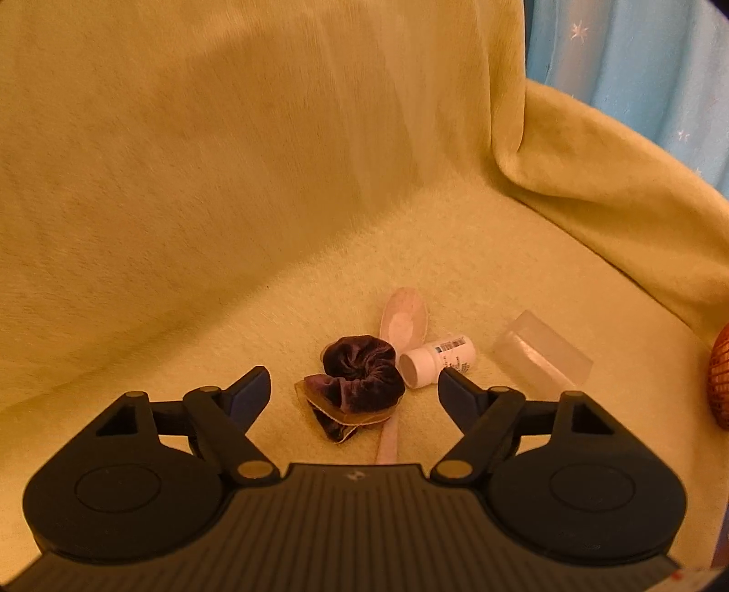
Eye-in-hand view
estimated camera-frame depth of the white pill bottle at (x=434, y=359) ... 20.3cm.
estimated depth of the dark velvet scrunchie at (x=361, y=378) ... 18.1cm.
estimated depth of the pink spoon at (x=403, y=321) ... 23.5cm.
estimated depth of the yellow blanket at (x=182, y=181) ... 16.1cm.
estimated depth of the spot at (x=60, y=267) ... 12.5cm.
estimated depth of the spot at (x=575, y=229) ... 38.1cm.
